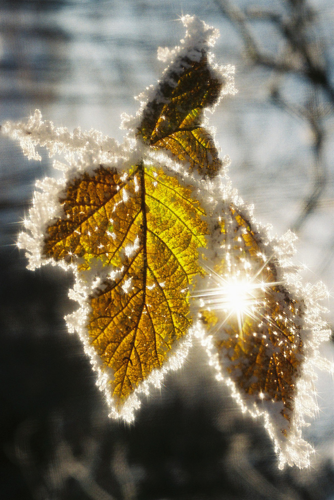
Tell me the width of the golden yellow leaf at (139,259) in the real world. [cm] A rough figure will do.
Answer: about 6 cm
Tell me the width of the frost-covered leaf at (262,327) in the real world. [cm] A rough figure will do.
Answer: about 3 cm
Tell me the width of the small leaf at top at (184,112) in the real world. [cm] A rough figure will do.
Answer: about 2 cm
